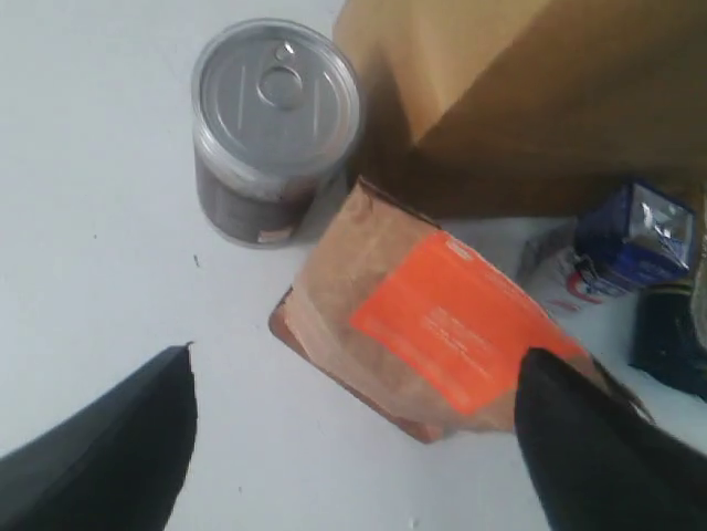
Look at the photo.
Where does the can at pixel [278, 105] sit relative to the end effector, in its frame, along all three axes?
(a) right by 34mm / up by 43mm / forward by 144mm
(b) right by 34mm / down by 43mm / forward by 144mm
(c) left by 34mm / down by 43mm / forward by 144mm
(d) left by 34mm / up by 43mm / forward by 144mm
(d)
